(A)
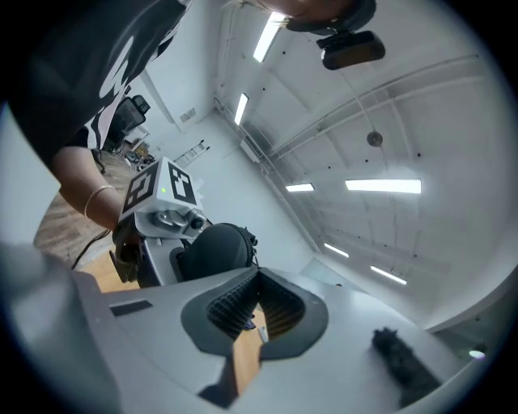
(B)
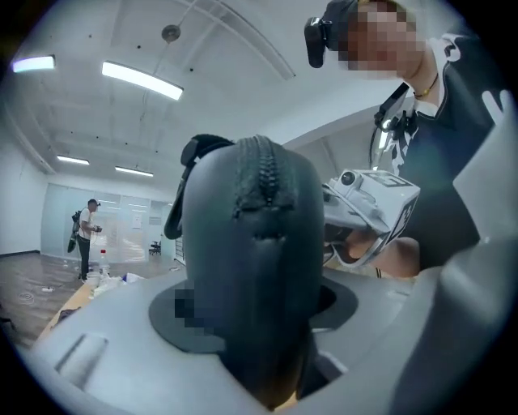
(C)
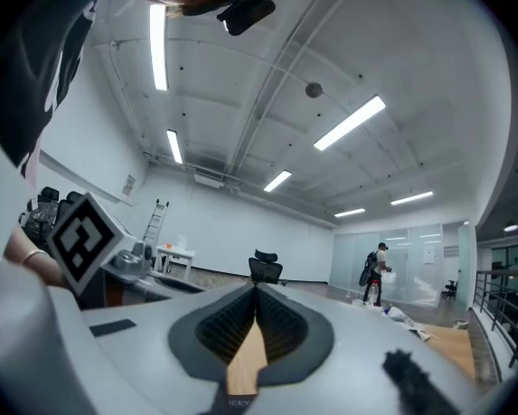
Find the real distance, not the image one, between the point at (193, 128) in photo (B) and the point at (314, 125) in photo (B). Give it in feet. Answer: 9.6 ft
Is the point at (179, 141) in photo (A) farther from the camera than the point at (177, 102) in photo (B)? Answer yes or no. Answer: Yes
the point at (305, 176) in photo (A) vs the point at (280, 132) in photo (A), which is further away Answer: The point at (305, 176) in photo (A)
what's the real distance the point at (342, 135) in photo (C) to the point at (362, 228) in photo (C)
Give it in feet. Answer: 16.2 ft
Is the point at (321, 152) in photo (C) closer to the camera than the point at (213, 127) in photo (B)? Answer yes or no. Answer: No
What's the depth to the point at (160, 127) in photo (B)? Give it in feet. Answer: 7.9 ft
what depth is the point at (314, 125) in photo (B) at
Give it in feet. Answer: 4.1 ft
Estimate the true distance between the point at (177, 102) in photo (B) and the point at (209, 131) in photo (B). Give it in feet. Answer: 3.6 ft
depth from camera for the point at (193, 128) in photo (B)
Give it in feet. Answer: 8.8 ft
